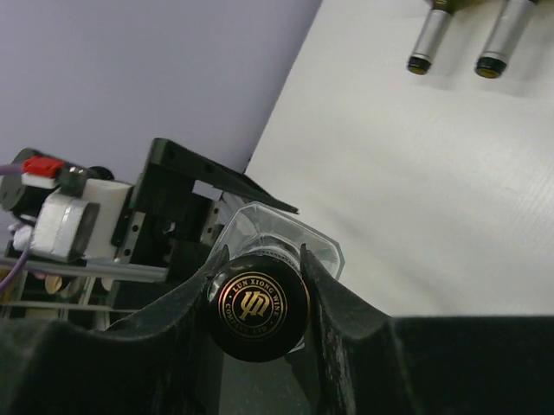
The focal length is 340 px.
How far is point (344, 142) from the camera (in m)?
0.566
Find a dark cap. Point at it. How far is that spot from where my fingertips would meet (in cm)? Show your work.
Where the fingertips would meet: at (265, 254), depth ≈ 14.9 cm
Dark cap: at (258, 297), depth ≈ 9.5 cm
Forward = object depth − fingertip depth = 9.5 − 14.9 = -5.4 cm
Right of the fingertips ≈ 0.0 cm
Down from the fingertips ≈ 0.5 cm
Straight-line distance = √(forward² + right² + down²) = √((-5.4)² + 0.0² + 0.5²) = 5.4 cm
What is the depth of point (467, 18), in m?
0.426
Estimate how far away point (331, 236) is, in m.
0.541
